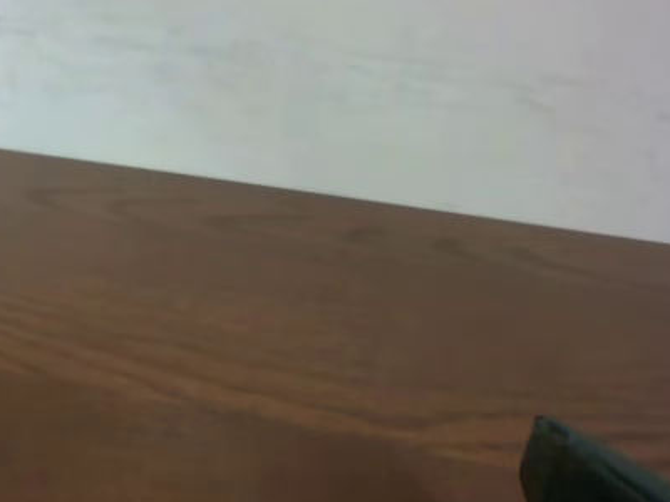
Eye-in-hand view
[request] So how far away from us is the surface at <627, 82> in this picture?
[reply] About 55.5 cm.
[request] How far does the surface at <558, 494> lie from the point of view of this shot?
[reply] About 8.8 cm.
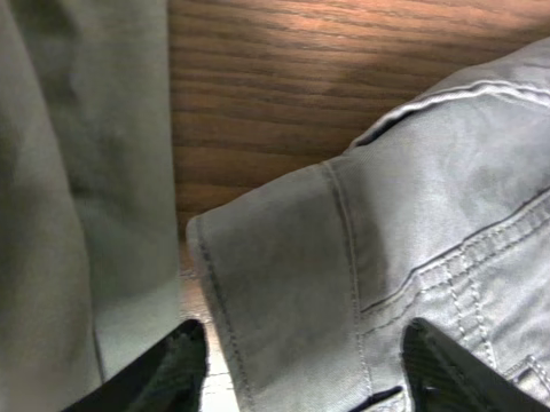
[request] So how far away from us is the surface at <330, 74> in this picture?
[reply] About 14.0 cm.
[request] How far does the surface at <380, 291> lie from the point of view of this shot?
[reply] About 10.9 cm.
